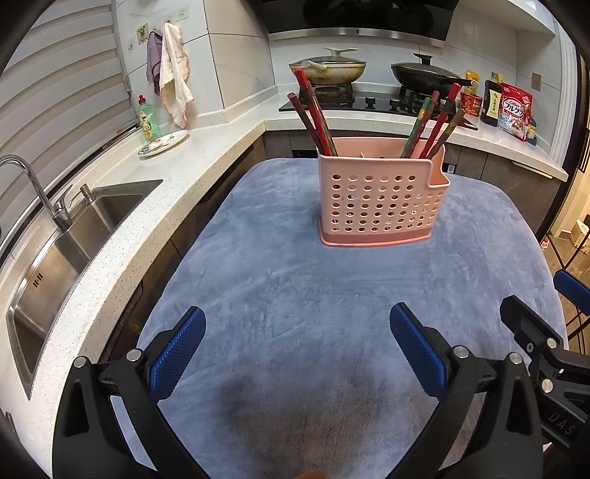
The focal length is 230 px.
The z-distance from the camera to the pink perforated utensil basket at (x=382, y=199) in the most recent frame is 0.27 m.
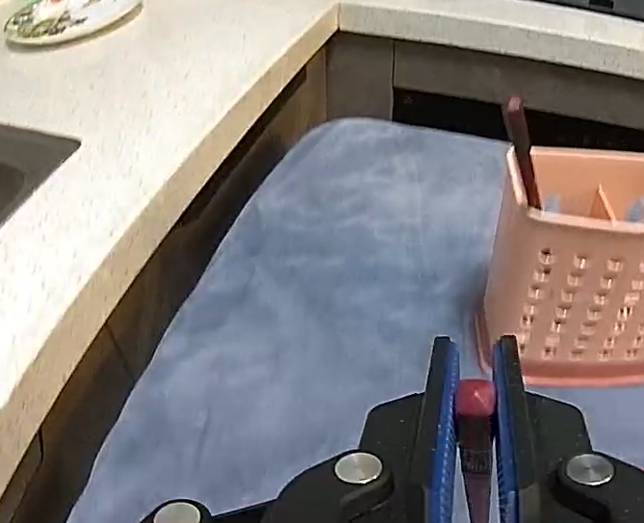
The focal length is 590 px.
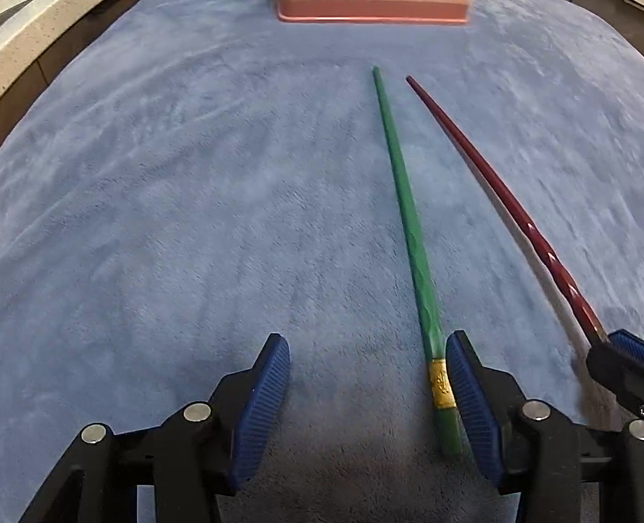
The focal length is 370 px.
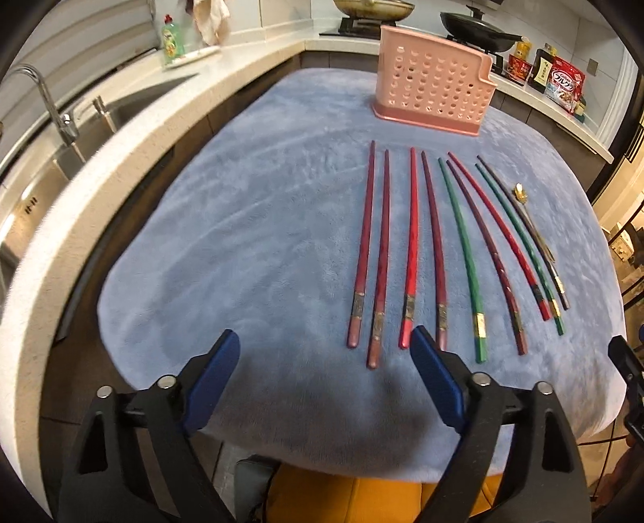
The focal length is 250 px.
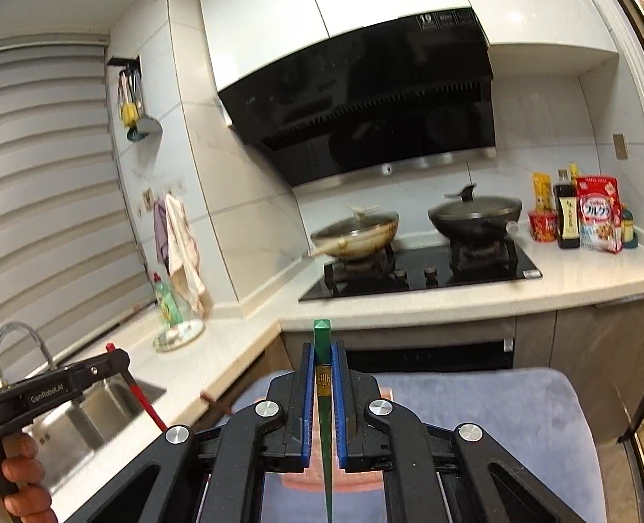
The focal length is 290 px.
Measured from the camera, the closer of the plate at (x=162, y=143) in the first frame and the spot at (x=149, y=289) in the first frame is the spot at (x=149, y=289) in the first frame.
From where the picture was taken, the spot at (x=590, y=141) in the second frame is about 0.74 m away.
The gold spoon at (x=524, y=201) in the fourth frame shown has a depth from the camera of 0.24 m.
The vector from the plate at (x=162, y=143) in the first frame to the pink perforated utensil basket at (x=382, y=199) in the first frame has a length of 0.76 m.
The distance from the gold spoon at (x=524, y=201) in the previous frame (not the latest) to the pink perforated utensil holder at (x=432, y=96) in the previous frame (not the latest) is 0.19 m.
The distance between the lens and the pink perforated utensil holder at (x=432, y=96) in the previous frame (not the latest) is 0.27 m.
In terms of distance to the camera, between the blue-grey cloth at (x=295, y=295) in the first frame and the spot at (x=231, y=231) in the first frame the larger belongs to the spot at (x=231, y=231) in the first frame.
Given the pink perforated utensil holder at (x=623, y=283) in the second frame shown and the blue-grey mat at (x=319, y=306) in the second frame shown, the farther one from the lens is the blue-grey mat.
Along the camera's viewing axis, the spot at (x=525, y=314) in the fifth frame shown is 0.59 m out.
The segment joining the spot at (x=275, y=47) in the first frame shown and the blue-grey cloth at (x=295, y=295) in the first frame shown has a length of 1.27 m.
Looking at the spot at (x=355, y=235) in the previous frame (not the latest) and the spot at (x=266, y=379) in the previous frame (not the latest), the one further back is the spot at (x=355, y=235) in the previous frame (not the latest).
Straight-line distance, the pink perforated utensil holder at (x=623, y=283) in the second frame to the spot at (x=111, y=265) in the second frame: 0.33 m.
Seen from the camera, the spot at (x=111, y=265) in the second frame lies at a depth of 0.40 m.
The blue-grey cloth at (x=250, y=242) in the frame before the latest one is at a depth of 0.20 m.
